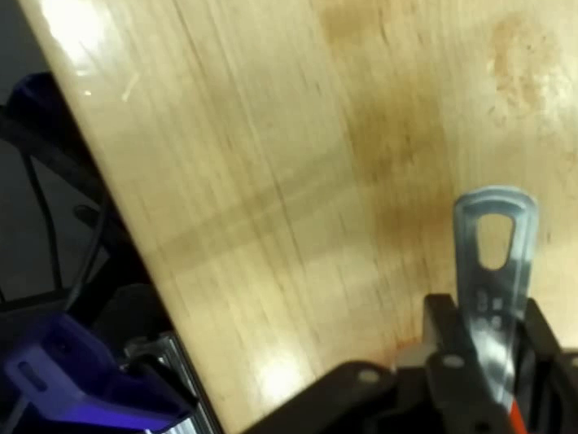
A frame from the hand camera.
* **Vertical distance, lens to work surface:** 17.4 centimeters
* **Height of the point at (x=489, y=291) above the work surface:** 3.8 centimeters
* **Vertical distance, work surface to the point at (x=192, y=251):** 0.0 centimeters
